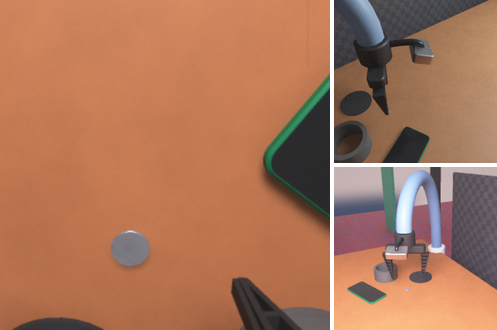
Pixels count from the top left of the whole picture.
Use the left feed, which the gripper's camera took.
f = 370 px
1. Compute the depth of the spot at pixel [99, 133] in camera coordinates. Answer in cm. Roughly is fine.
About 18 cm.
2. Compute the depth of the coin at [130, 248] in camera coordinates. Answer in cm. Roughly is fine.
About 20 cm.
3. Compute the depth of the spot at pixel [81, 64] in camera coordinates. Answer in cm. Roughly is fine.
About 17 cm.
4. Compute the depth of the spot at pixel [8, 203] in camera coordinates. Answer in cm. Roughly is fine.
About 19 cm.
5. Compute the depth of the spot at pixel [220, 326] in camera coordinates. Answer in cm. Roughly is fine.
About 22 cm.
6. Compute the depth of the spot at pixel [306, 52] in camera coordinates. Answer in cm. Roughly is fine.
About 18 cm.
